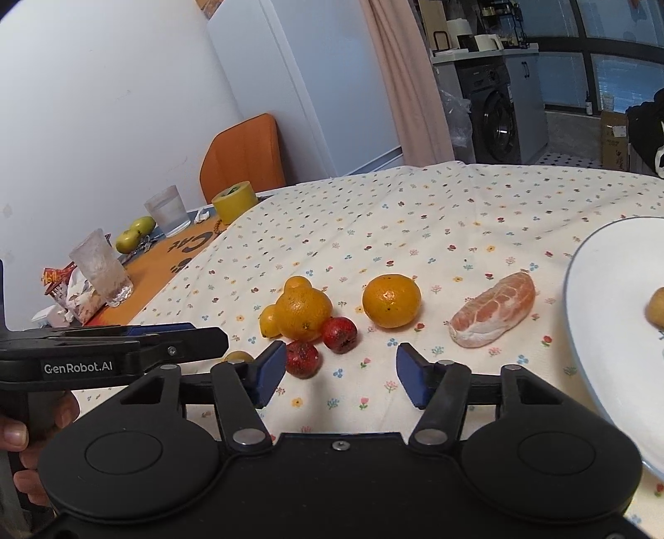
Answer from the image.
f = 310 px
farther object (the point at [252, 279] | the point at [229, 197]) - The point at [229, 197].
true distance the point at [345, 54] to the point at [229, 197] - 29.1 inches.
camera-to-point at [451, 80] distance - 47.3 inches.
the point at [580, 149] distance to camera - 70.6 inches.
dist the point at [451, 80] to the point at [125, 174] - 59.7 inches.
